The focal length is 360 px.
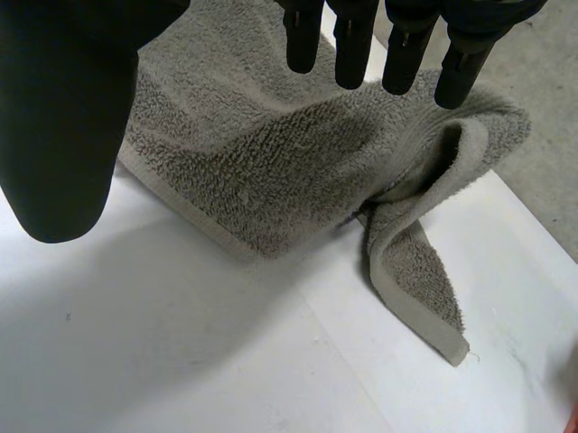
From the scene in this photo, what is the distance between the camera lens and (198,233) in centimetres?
17.2

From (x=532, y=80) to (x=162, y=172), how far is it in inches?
22.89

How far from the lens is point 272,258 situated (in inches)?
7.59

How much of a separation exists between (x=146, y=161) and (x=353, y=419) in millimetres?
159

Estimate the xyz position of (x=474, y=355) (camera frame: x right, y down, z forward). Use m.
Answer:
(0.134, 0.101, 0.251)

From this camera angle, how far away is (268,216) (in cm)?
19.4

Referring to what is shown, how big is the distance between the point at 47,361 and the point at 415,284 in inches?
8.27

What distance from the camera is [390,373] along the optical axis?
0.643 feet

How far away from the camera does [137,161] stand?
175mm

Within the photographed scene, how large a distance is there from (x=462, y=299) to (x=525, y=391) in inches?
3.01

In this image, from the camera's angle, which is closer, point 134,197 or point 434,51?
point 134,197

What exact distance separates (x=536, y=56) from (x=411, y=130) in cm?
45.9

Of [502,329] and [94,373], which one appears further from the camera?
[502,329]

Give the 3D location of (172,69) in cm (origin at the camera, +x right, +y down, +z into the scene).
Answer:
(-7.5, -9.5, 23.4)

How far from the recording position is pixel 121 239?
0.150 metres

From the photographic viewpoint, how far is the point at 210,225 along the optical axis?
0.180m

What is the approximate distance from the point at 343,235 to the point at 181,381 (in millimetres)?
137

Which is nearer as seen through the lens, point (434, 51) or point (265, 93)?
point (265, 93)

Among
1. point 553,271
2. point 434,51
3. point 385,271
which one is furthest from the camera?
point 434,51

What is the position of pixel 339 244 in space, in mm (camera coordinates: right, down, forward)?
(35, 20, 231)

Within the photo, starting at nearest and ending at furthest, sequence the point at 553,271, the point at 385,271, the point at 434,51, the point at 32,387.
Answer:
the point at 32,387 < the point at 385,271 < the point at 553,271 < the point at 434,51

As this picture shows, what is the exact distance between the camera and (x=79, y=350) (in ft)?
0.400

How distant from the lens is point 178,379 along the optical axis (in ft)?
0.439
